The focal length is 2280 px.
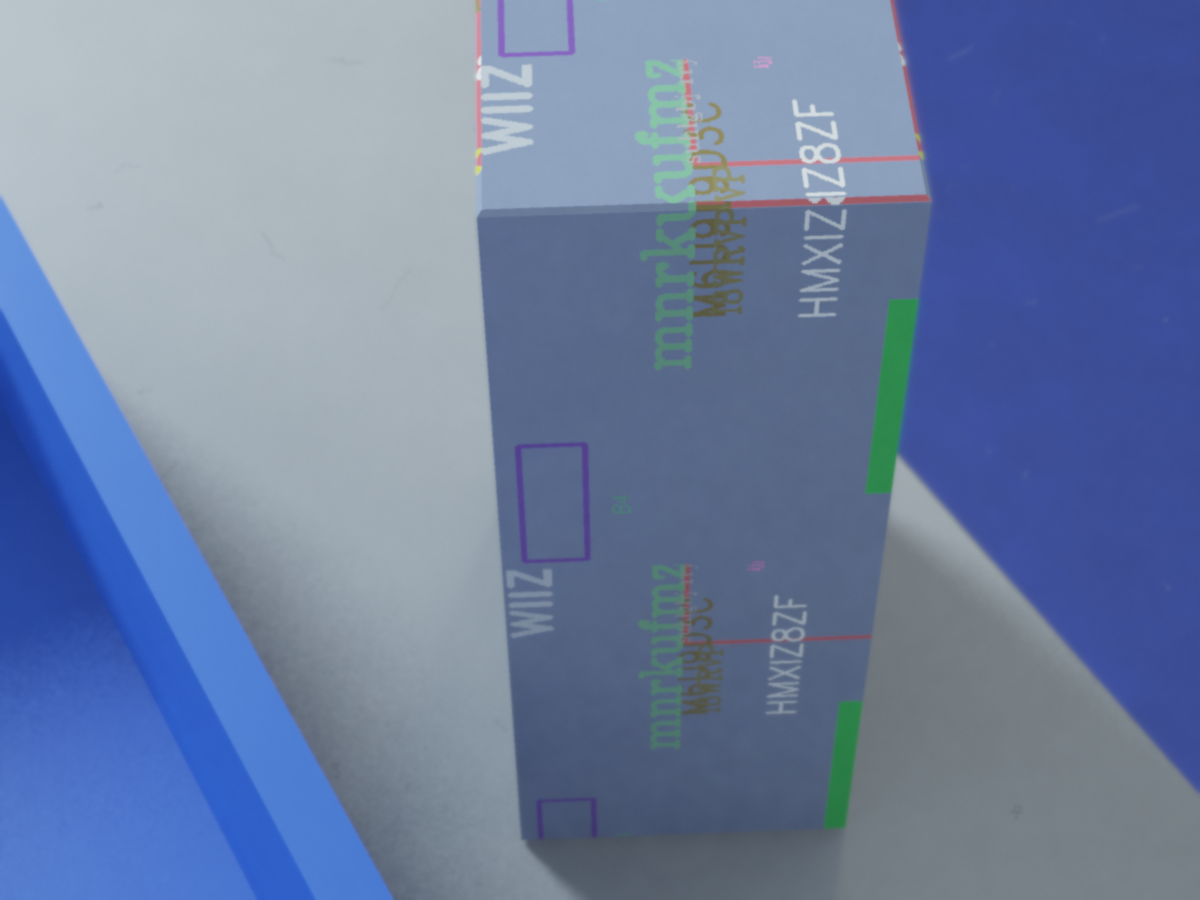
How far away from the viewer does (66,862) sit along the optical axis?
0.444 m

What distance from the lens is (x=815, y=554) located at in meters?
0.381

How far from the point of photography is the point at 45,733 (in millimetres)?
463

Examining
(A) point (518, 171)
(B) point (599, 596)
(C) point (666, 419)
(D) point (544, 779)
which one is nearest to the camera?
(A) point (518, 171)

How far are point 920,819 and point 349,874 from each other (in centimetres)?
13.8

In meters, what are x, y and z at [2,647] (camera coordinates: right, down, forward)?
(-0.125, 0.041, 0.477)

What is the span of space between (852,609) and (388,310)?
0.611ft

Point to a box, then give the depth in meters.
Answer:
(693, 395), 0.349 meters

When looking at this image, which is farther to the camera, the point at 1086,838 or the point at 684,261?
the point at 1086,838

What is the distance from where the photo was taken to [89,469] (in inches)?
16.29

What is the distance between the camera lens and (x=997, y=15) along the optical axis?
68.56 inches

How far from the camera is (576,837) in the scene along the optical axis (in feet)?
1.471

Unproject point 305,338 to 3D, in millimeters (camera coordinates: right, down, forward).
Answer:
(-69, -26, 537)

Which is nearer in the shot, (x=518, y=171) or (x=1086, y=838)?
(x=518, y=171)

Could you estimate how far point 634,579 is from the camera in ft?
1.262

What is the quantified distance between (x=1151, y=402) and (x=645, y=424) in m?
1.187

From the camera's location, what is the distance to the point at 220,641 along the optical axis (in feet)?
1.276

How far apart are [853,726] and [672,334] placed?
0.113 meters
